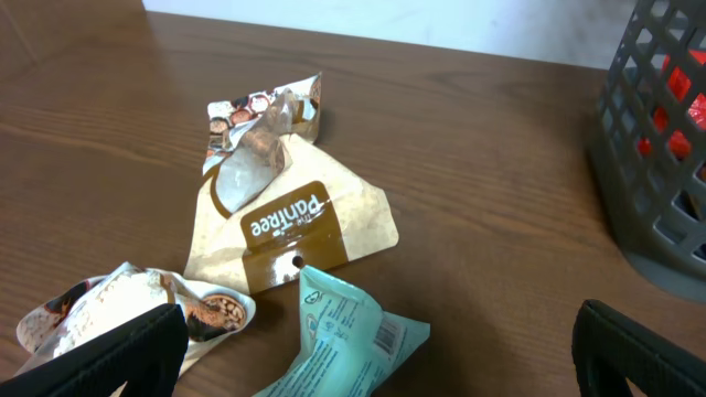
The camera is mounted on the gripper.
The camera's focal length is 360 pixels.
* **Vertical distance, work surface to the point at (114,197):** 0.0cm.
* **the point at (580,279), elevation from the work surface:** 0.0cm.
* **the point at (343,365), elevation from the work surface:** 4.6cm.
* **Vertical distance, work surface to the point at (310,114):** 4.4cm.
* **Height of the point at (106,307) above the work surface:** 5.3cm.
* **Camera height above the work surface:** 22.3cm.
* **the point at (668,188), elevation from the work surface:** 7.4cm.
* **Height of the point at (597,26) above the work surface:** 5.4cm.
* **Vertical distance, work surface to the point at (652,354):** 15.9cm.
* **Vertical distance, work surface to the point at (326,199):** 3.9cm.
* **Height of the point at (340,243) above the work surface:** 2.1cm.
